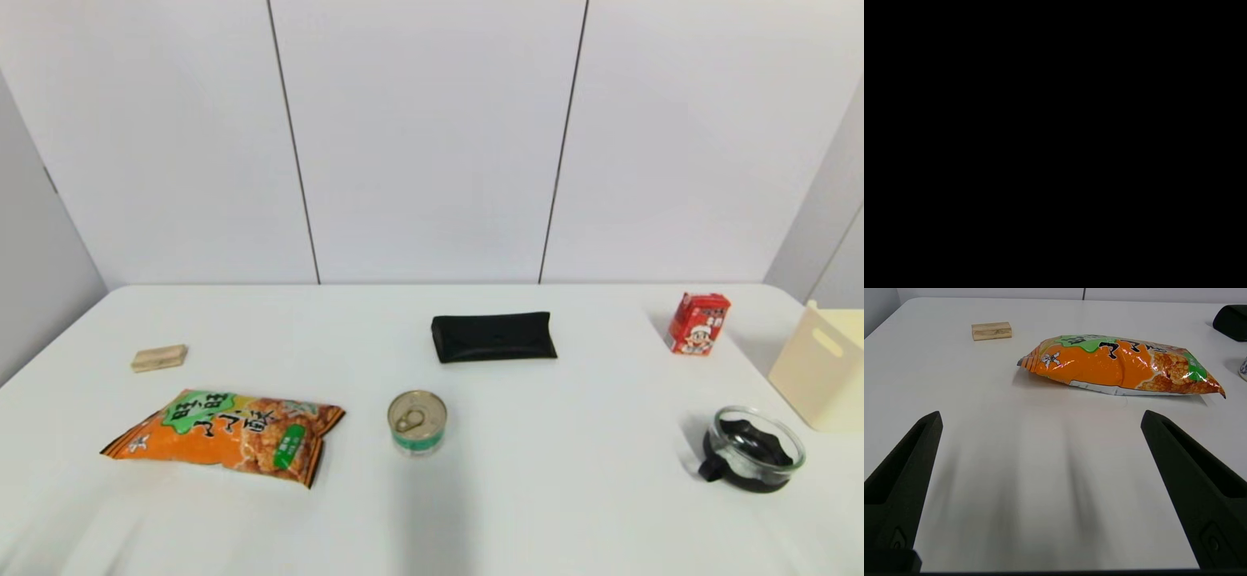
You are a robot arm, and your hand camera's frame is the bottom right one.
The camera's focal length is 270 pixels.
**Question:** Any idea how wide the cookie at 1119,366 is? Measure in centimetres. Answer in a sentence.
**Answer:** A gripper closing on the cookie at 1119,366 needs an opening of about 6.3 cm.

**Question:** What is the maximum extent of the cookie at 1119,366? Measure in centimetres. Answer in a sentence.
**Answer:** Tip to tip, the cookie at 1119,366 measures about 20.3 cm.

**Question:** How far does the cookie at 1119,366 lie from the point of view of this shot? Measure in centimetres. Answer in a sentence.
**Answer:** The estimated depth of the cookie at 1119,366 from the camera is 28.5 cm.

